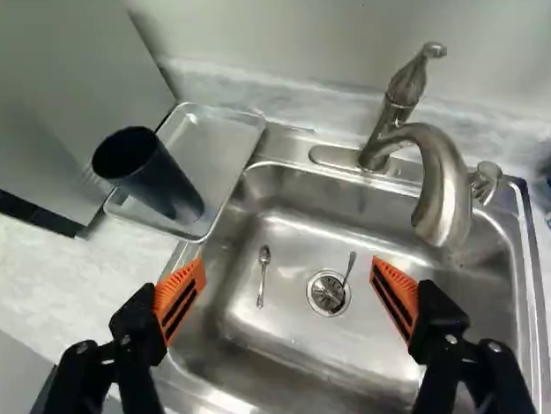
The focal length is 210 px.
Input: What's the length of the vector from the spot at pixel (340, 280) to the spot at pixel (97, 219)? [mm]
Output: 565
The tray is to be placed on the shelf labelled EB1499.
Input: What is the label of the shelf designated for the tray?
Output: EB1499
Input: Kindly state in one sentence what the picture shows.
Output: The picture shows a robotic gripper with orange fingertips above a metal sink containing two small utensils, with a dark cup on a tray beside it.
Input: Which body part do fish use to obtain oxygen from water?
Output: Most fish use their gills to obtain oxygen from water.
Input: How much further from the camera does the metal tray seen at (219, 140) appear to be than the dark cup seen at (162, 185)? [mm]
Output: 207
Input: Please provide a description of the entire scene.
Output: A stainless steel sink with a curved metal faucet is set into a pale countertop, and two small metal utensils lie in its basin, one of them at the drain. A dark cup lies on a metal tray at the left edge of the sink. Two orange-tipped gripper fingers extend into view from the bottom.
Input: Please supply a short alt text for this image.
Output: An orange-tipped gripper is positioned over a stainless steel kitchen sink.
